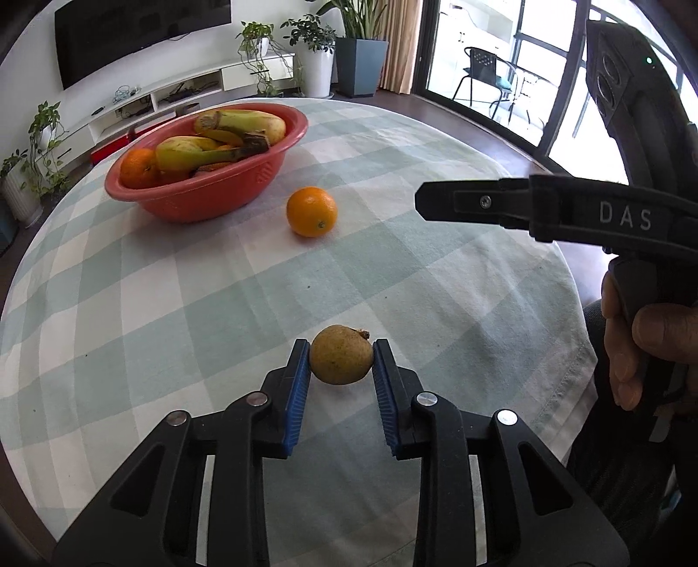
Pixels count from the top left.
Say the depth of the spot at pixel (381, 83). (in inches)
81.6
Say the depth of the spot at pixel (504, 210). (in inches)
3.4
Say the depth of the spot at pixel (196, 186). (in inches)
5.6
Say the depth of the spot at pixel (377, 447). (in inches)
4.4
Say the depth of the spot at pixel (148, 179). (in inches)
6.8
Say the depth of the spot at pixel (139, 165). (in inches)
6.4
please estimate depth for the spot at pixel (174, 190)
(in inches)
5.5
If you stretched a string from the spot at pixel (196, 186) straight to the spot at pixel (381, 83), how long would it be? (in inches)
106.4
